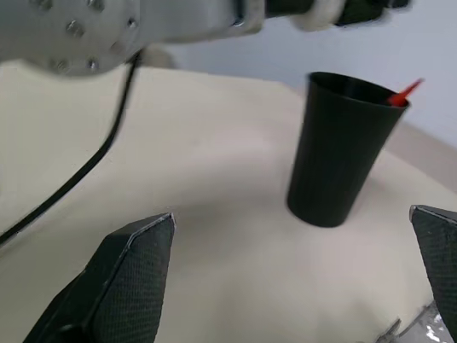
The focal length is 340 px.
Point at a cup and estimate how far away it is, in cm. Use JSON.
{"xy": [338, 153], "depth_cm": 25.2}
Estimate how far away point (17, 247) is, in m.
0.198
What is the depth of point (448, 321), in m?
0.083
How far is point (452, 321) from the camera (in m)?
0.081
